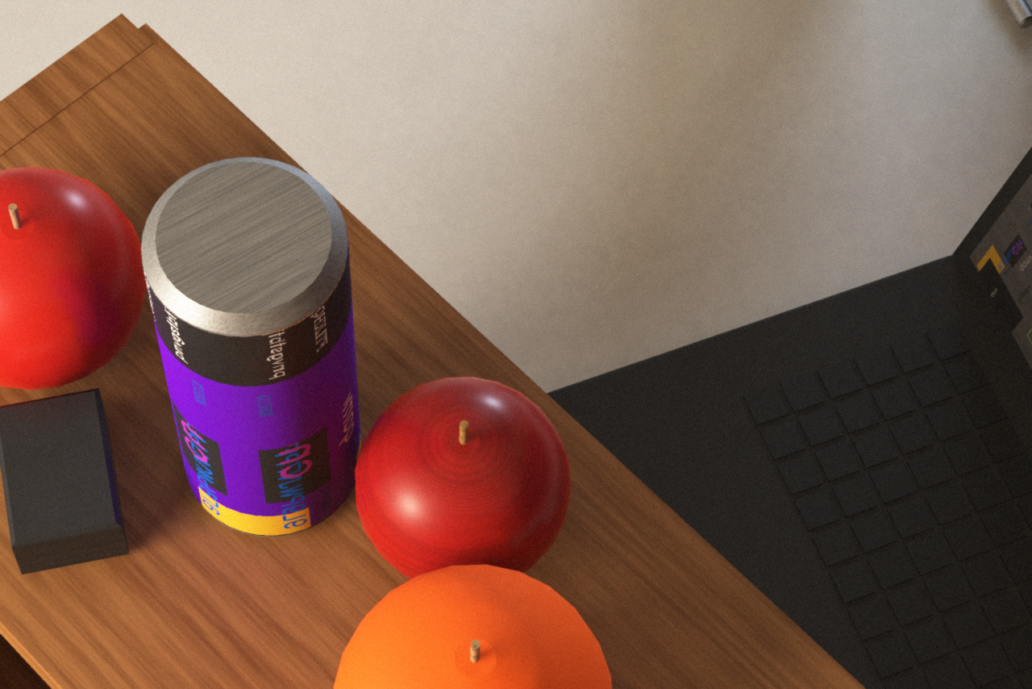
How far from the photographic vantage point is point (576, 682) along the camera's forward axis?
0.658 m

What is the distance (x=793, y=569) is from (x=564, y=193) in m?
0.228

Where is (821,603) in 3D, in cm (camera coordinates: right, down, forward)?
(13.6, 11.6, 111.0)

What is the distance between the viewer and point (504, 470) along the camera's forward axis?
2.273 feet

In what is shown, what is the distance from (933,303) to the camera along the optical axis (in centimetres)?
118.5

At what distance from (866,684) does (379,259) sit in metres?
0.404

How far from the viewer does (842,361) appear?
3.835 ft

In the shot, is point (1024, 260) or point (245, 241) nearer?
point (245, 241)

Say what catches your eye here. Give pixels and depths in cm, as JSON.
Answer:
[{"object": "block", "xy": [60, 482], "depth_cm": 72.4}]

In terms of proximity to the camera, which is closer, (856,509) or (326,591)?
(326,591)

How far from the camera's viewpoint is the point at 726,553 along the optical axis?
112.1 cm

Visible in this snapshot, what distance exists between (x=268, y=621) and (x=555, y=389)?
456mm

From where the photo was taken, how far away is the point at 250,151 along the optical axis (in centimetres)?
80.6

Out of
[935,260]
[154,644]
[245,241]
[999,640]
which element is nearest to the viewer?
[245,241]

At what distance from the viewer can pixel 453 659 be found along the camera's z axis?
65.0 cm

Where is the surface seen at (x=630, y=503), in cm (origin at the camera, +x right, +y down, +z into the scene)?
(3.4, 4.8, 75.0)

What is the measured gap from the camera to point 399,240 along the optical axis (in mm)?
1207

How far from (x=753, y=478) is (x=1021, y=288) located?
0.154 metres
